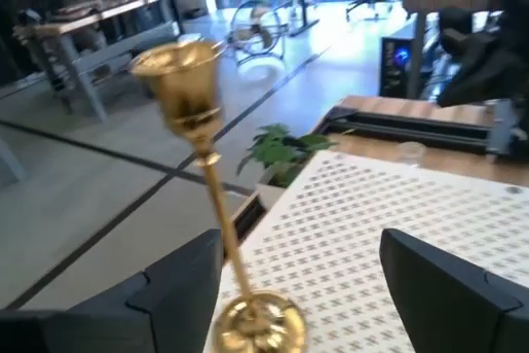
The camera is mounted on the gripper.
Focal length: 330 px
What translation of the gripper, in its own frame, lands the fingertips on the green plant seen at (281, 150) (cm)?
right 0.1 cm; down 5.7 cm; forward 37.6 cm
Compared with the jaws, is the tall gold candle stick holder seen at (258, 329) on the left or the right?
left
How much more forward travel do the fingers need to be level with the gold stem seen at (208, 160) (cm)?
4.1 cm
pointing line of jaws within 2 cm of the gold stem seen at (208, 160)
no
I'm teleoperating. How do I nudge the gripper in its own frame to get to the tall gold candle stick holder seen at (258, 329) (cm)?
left 2.1 cm; down 10.9 cm; forward 8.1 cm
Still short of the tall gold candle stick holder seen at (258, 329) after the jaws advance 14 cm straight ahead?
no
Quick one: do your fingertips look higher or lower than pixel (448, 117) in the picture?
lower
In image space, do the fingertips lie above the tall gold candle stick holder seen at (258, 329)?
yes
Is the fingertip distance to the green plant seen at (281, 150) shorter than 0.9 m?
yes
